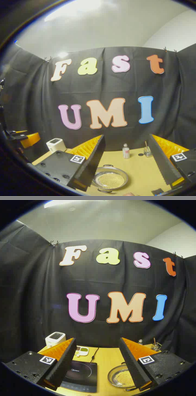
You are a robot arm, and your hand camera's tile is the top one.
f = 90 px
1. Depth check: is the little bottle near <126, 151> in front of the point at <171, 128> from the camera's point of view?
Yes
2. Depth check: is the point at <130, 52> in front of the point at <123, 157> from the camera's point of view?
No
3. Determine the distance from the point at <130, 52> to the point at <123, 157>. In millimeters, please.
1336 millimeters
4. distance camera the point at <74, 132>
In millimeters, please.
875 millimeters
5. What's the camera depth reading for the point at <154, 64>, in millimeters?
843 millimeters
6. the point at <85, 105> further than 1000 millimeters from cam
No
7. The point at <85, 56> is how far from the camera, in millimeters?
930 millimeters
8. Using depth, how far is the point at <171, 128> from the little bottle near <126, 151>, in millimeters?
657 millimeters
